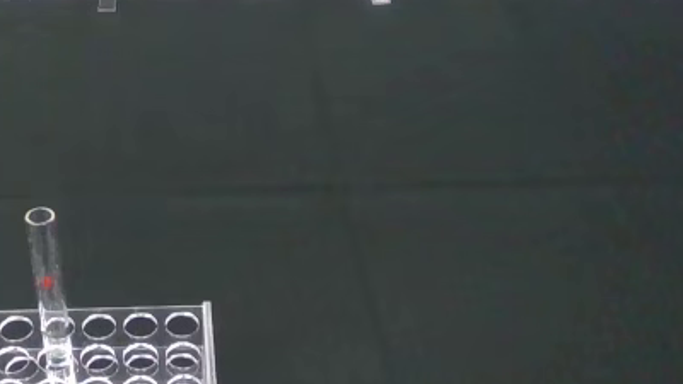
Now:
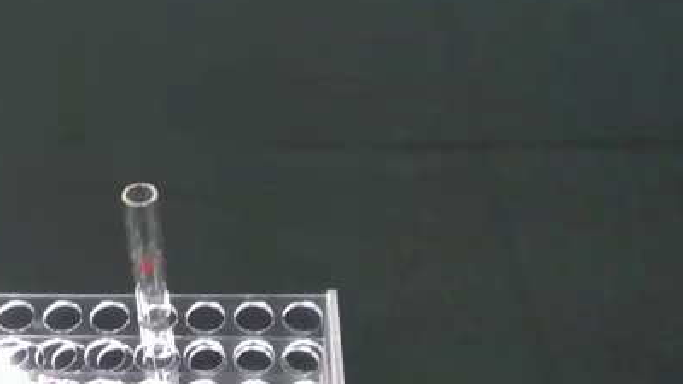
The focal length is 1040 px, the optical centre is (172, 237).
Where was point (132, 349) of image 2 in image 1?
[35, 355]
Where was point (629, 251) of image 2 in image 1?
[463, 273]
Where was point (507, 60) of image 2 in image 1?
[365, 117]
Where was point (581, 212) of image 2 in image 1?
[424, 241]
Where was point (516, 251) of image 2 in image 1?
[370, 274]
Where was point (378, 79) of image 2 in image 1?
[254, 133]
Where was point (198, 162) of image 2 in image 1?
[97, 205]
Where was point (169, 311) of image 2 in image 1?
[68, 322]
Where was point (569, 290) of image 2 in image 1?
[413, 305]
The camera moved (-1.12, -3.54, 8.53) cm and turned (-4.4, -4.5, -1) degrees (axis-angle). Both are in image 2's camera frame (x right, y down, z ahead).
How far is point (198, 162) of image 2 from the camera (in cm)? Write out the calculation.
In image 1: (97, 205)
Lens distortion: small
Corrected for the turn = (97, 205) rotated by (4.4, 4.5, 1) degrees = (180, 124)
Disparity in y = 124 - 162 = -38 px
Pixels from centre = 124 - 237 = -113 px
Depth = (focal length * move down - pixels from centre * move ahead) / disparity = (1040 * (-3.54) - (-113) * 8.53) / (-38) = (-3681.6 - (-963.89)) / (-38) = -2717.71 / (-38) = 71.5 cm
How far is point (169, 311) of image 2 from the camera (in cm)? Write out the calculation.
In image 1: (68, 322)
Lens distortion: small
Corrected for the turn = (68, 322) rotated by (4.4, 4.5, 1) degrees = (150, 241)
Disparity in y = 241 - 311 = -70 px
Pixels from centre = 241 - 237 = 4 px
Depth = (focal length * move down - pixels from centre * move ahead) / disparity = (1040 * (-3.54) - 4 * 8.53) / (-70) = (-3681.6 - 34.12) / (-70) = -3715.72 / (-70) = 53.1 cm
